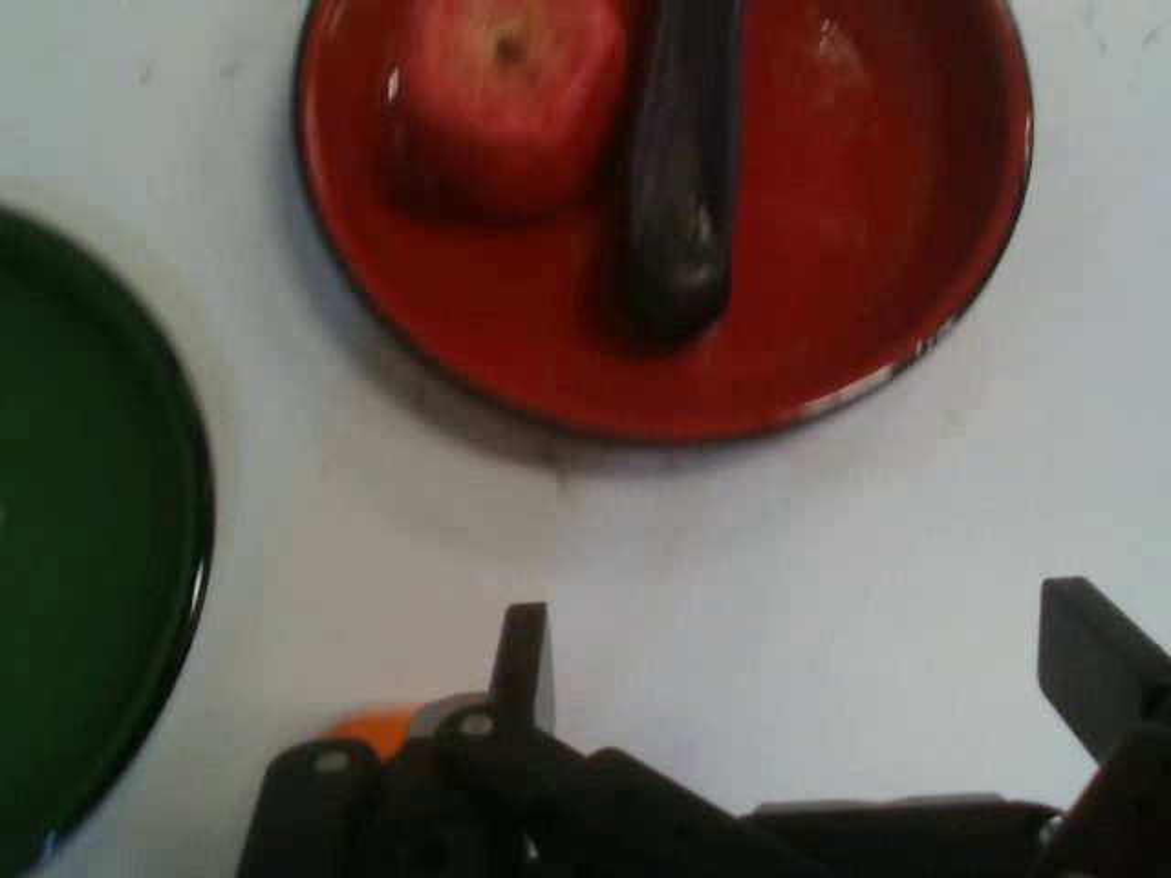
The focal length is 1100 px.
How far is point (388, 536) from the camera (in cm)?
35.9
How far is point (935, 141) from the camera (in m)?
0.40
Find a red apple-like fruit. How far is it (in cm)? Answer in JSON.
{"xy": [509, 83], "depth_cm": 34.0}
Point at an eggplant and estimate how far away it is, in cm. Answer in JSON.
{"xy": [685, 163], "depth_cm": 35.4}
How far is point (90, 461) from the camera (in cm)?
35.9
